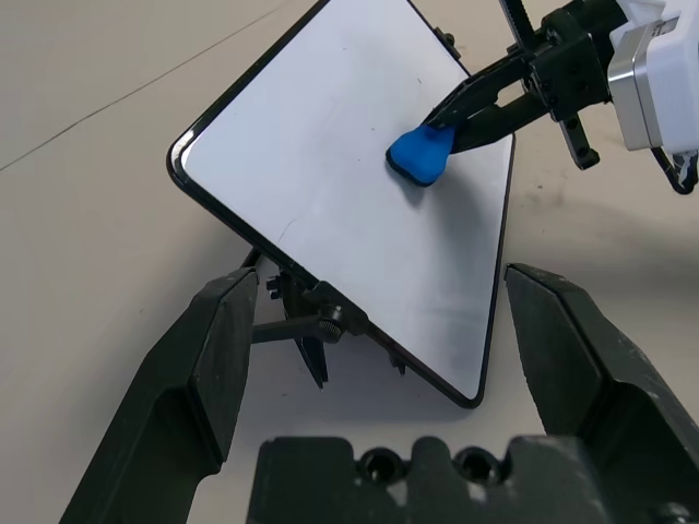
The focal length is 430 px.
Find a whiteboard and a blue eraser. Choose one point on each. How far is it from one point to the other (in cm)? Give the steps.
Whiteboard: at (292, 155), depth ≈ 21.1 cm
Blue eraser: at (418, 155), depth ≈ 27.0 cm
Gap in the image plane ≈ 7.3 cm
Depth gap = 27.0 - 21.1 = 5.9 cm
Straight-line distance = sqrt(gap in the image plane^2 + depth gap^2) = sqrt(7.3^2 + 5.9^2) = 9.4 cm
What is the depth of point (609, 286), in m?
0.30
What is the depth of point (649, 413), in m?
0.07
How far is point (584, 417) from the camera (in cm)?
7.8
